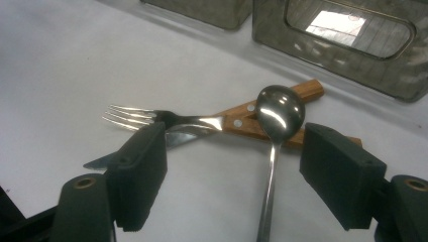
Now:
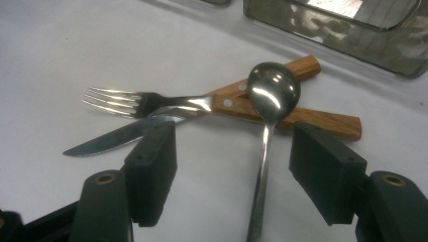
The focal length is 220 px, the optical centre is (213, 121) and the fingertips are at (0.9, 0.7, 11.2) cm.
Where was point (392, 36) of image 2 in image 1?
[390, 64]
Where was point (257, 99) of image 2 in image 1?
[265, 119]
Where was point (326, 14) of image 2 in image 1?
[326, 42]
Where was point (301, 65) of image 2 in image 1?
[306, 88]
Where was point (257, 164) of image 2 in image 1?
[265, 180]
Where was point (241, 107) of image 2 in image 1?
[250, 127]
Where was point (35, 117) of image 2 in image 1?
[59, 131]
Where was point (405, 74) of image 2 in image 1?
[404, 98]
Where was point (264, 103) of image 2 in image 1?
[272, 123]
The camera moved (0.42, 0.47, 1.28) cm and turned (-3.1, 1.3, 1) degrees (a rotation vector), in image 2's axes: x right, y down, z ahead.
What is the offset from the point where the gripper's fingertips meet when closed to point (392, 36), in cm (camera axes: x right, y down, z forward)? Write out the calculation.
Match in image 1: (390, 64)
Lens distortion: small
Corrected for the turn = (390, 64) rotated by (3.1, -1.3, -1) degrees = (384, 49)
Parallax in y = 49 - 36 = 13 px
Pixels from centre = 49 - 121 = -72 px
Depth = (focal length * move down - pixels from centre * move ahead) / parallax = (220 * 0.47 - (-72) * 1.28) / 13 = (103.4 - (-92.16)) / 13 = 195.56 / 13 = 15.0 cm
Right of the camera = (x - centre x) * depth / focal length = (392 - 213) * 15.0 / 220 = 12.2 cm
Down from the camera = (y - centre y) * depth / focal length = (36 - 121) * 15.0 / 220 = -5.8 cm
Offset = (right, down, depth) - fingertips = (12.2, -5.8, 15.0) - (0.9, 0.7, 11.2) = (11.3, -6.5, 3.8) cm
Would the fingertips close on that exact spot? no
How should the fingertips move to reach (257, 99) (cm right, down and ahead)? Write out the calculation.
Match in image 1: (265, 119)
Lens distortion: small
Corrected for the turn = (265, 119) rotated by (3.1, -1.3, -1) degrees = (260, 106)
Parallax in y = 106 - 99 = 7 px, too small to triangulate
Depth by eye ~ 14.7 cm
Right of the camera = (x - centre x) * depth / focal length = (257 - 213) * 14.7 / 220 = 2.9 cm
Down from the camera = (y - centre y) * depth / focal length = (99 - 121) * 14.7 / 220 = -1.5 cm
Offset = (right, down, depth) - fingertips = (2.9, -1.5, 14.7) - (0.9, 0.7, 11.2) = (2.0, -2.2, 3.5) cm
Would the fingertips close on that exact spot? no
